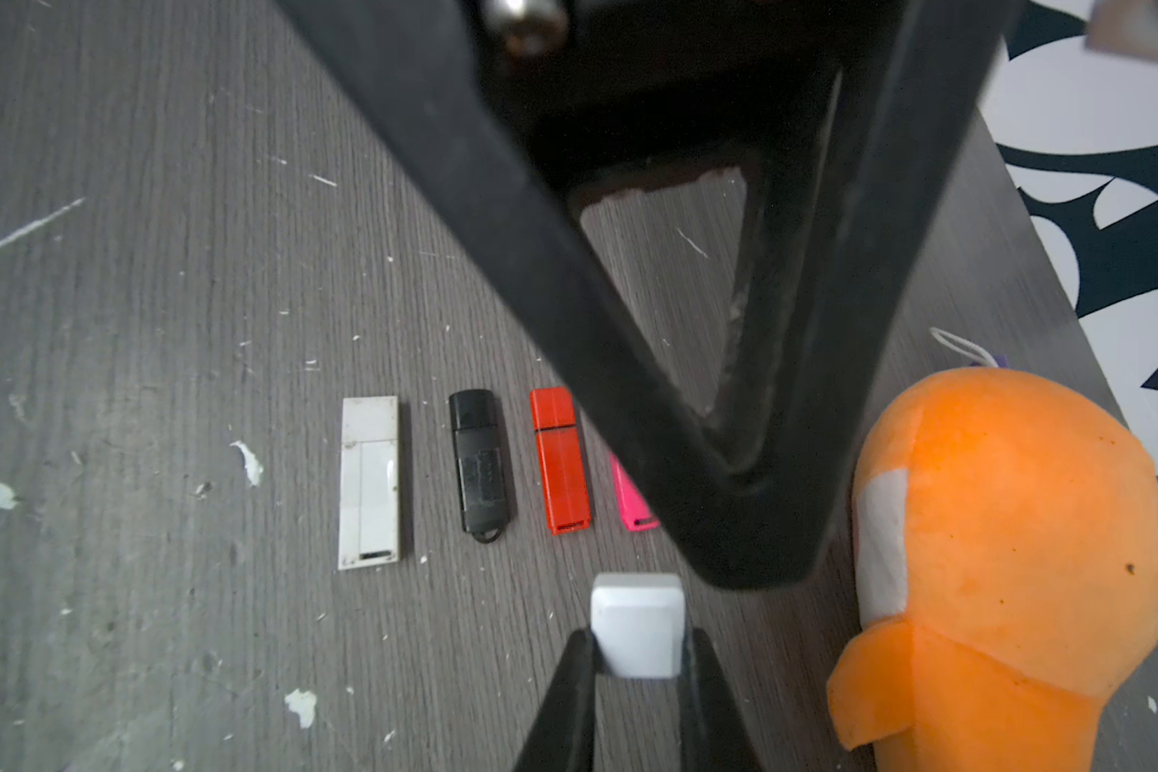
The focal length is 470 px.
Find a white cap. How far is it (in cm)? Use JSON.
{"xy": [634, 611], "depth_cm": 8.9}
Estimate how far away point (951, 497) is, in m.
0.17
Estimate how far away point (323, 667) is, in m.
0.15
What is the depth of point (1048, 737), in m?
0.16
